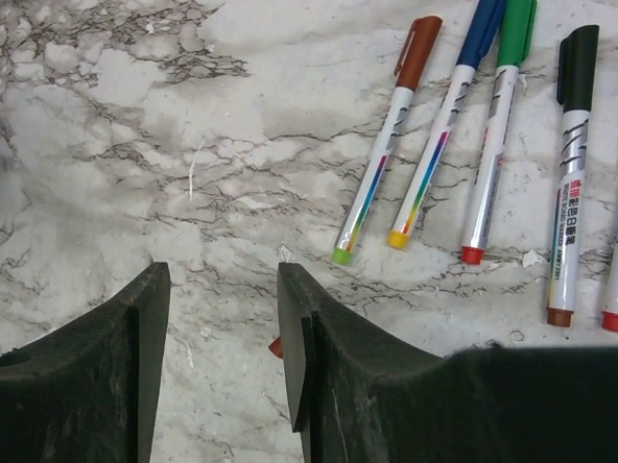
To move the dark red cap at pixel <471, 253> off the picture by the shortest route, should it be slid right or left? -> Right.
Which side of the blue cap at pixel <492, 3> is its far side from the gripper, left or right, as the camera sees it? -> Right.
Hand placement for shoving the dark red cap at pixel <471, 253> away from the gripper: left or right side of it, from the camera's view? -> Left.
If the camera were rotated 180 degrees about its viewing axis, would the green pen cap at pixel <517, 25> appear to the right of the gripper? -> No.
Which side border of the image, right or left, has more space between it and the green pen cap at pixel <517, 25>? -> Left.
